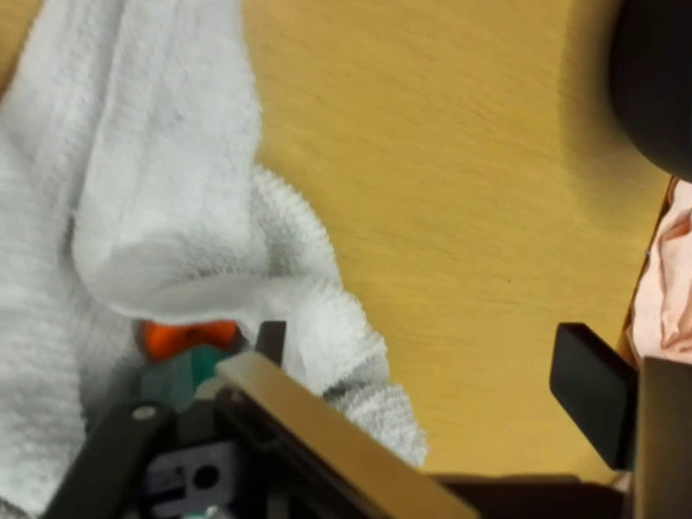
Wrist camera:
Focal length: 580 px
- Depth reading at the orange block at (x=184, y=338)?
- approx. 22.7 centimeters
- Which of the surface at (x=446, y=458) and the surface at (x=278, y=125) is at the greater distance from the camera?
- the surface at (x=446, y=458)
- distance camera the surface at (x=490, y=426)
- approx. 41.2 centimeters
